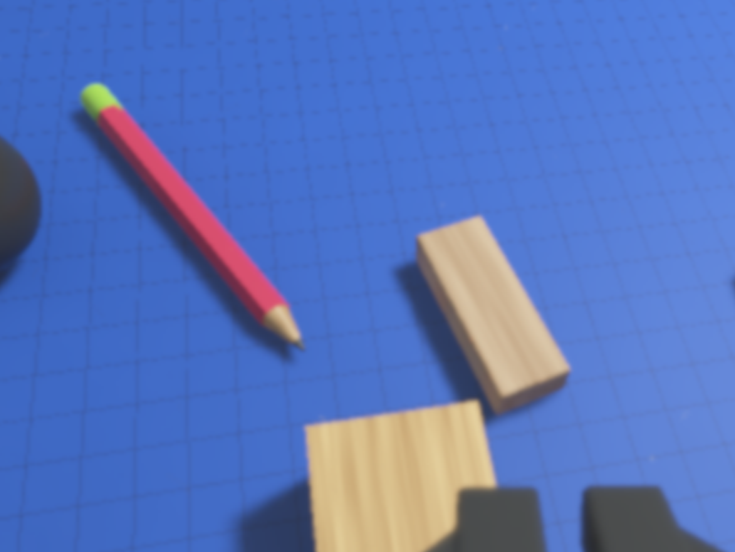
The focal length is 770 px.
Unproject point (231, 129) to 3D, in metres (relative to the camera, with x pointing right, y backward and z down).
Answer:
(-0.042, -0.264, -0.047)

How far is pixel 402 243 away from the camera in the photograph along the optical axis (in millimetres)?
235

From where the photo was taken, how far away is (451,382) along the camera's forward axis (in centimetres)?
20.7

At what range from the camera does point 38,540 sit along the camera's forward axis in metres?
0.19

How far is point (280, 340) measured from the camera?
217mm

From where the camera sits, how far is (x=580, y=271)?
0.23 m

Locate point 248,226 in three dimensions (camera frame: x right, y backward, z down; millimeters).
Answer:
(-34, -241, -14)

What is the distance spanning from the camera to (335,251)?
0.769 feet

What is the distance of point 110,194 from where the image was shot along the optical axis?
0.819ft

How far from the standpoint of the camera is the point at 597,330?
8.45 inches

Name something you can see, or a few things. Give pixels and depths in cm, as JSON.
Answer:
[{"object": "pencil", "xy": [191, 214], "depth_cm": 23.3}, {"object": "block", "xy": [491, 315], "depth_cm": 20.5}]
